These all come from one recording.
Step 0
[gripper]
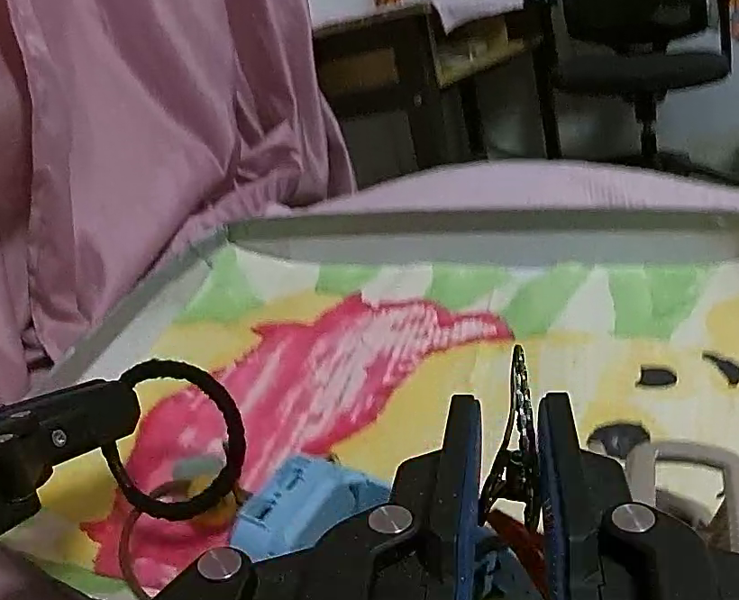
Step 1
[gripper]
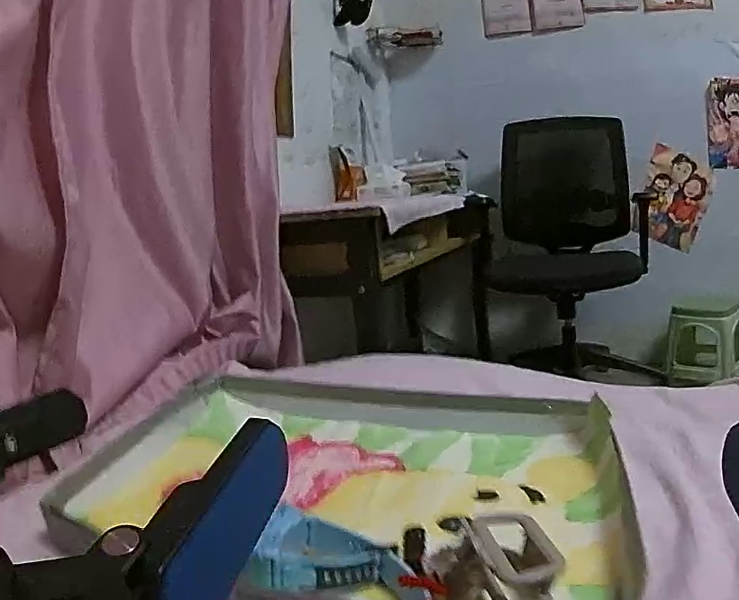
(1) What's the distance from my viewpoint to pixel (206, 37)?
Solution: approximately 37.8 inches
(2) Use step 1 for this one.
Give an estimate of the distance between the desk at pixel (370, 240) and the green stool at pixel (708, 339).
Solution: approximately 50.8 inches
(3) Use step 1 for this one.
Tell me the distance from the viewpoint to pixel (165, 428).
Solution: approximately 17.2 inches
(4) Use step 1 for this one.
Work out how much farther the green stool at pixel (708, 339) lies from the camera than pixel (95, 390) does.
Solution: approximately 34.1 inches
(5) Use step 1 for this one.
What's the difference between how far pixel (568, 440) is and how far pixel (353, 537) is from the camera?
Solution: approximately 4.9 inches
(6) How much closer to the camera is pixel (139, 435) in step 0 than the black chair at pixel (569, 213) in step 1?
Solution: 62.2 inches
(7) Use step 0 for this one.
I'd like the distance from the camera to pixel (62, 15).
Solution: approximately 23.6 inches
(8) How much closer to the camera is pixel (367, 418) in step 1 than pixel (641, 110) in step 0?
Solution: 34.5 inches
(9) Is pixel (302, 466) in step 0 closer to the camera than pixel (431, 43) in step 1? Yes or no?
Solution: yes
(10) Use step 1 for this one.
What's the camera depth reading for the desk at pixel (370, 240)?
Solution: approximately 44.0 inches
